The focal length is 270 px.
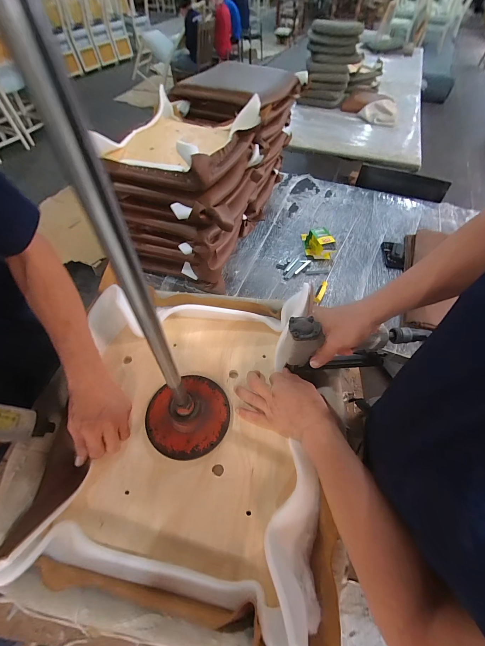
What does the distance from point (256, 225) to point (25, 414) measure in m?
1.212

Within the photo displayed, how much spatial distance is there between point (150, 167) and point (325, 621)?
1.050 m

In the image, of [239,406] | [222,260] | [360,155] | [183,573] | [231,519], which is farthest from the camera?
[360,155]

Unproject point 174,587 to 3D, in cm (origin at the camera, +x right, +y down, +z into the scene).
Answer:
(-9.1, 35.5, 36.7)

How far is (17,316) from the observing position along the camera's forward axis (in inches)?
18.58

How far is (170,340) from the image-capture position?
584mm

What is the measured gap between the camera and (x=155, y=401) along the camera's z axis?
0.499 meters

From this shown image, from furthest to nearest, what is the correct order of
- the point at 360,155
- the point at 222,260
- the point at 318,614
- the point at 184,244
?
the point at 360,155 → the point at 222,260 → the point at 184,244 → the point at 318,614

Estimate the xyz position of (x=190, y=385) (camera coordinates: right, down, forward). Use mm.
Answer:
(-96, 117, 509)

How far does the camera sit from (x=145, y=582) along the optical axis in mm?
367

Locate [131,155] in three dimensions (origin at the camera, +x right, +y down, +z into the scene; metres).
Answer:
(-0.358, -0.541, 0.875)

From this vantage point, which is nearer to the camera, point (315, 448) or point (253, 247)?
point (315, 448)

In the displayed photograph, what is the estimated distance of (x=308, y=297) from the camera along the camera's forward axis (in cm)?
54.2

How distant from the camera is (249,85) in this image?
134.4cm

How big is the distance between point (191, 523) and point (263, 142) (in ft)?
4.361

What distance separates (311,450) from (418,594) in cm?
18.1

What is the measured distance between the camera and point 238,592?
0.353 meters

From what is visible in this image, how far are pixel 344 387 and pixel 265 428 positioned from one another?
8.30 inches

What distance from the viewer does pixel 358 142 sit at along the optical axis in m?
2.219

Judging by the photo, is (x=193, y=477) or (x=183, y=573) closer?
(x=183, y=573)

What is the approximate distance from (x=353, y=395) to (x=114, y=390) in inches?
18.05

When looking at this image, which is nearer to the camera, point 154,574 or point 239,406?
point 154,574

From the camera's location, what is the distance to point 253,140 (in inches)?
43.89
